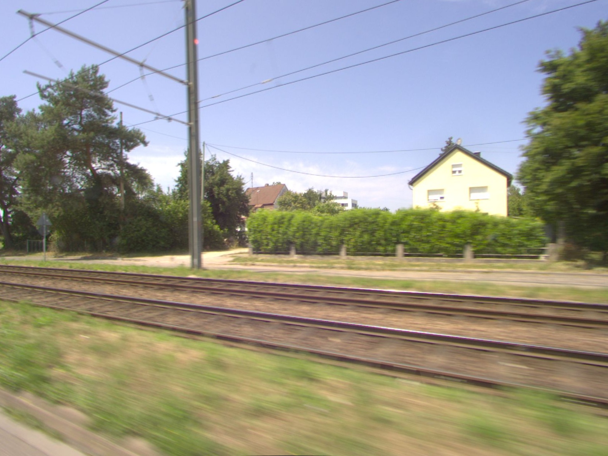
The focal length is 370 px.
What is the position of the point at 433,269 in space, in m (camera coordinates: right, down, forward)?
(5.48, 1.73, 16.11)

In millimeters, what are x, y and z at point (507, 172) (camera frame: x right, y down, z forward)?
(22047, -5806, 41716)

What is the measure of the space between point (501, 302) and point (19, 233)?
45.6m

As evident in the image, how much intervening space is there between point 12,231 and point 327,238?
127 feet

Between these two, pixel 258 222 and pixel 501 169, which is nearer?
pixel 258 222

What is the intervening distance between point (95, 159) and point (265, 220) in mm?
15506

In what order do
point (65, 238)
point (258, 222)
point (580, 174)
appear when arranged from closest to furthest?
point (580, 174)
point (258, 222)
point (65, 238)

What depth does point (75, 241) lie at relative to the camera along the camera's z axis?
33741 millimetres

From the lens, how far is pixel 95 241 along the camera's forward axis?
32.9 metres

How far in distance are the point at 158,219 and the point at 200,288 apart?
24632 millimetres

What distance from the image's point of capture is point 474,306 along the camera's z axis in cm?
814

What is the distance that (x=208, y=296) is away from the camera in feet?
30.9

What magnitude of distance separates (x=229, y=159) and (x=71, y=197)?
17.4 meters

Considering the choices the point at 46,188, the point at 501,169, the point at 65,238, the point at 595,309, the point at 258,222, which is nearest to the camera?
the point at 595,309

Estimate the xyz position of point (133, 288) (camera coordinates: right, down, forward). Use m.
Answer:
(-5.07, 1.75, 10.84)

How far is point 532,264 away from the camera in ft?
52.9

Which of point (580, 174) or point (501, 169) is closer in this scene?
point (580, 174)

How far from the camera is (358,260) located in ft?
65.4

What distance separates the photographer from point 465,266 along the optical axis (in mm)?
16621

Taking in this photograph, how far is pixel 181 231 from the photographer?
34291 millimetres

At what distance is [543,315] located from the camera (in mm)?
6596

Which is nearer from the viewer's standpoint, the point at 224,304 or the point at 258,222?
the point at 224,304

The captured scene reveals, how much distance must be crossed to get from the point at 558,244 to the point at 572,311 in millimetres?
12644
